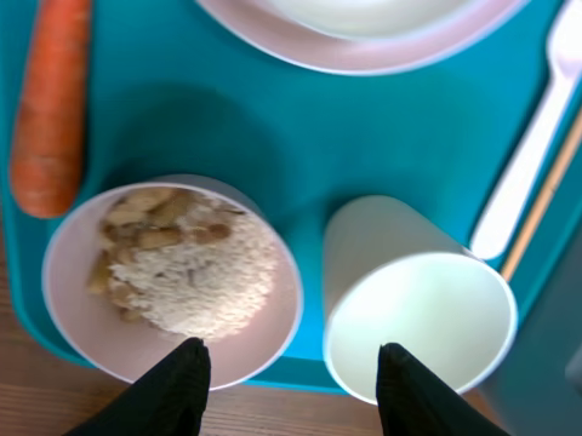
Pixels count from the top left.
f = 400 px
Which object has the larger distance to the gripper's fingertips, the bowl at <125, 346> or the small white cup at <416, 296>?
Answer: bowl
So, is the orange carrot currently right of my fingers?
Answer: no
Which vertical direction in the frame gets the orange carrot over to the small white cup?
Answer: down
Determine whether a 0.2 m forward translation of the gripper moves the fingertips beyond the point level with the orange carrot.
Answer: yes
